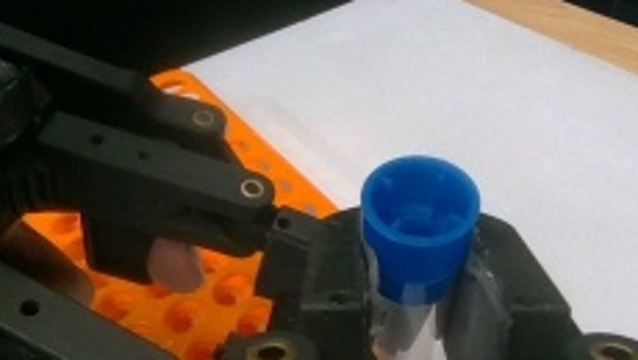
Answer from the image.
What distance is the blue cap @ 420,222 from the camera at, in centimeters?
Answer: Around 7.8 centimeters.
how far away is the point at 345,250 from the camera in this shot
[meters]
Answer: Around 0.078 meters.
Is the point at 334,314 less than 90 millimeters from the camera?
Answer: Yep.
